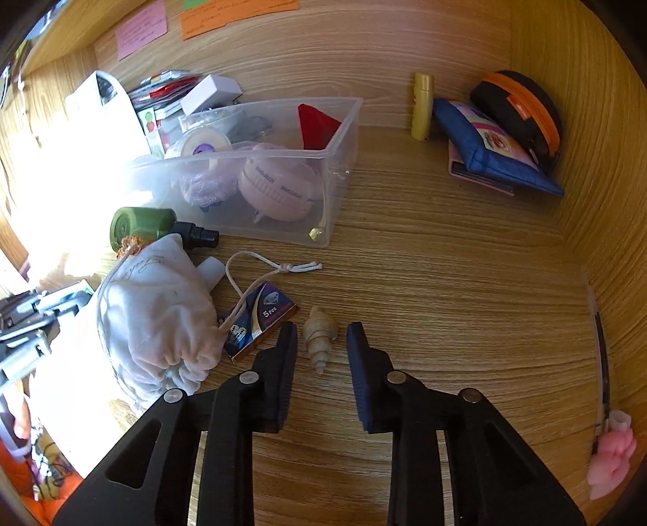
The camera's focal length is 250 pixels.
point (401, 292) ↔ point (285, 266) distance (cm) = 8
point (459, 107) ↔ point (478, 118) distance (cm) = 4
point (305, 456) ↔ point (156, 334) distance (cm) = 9
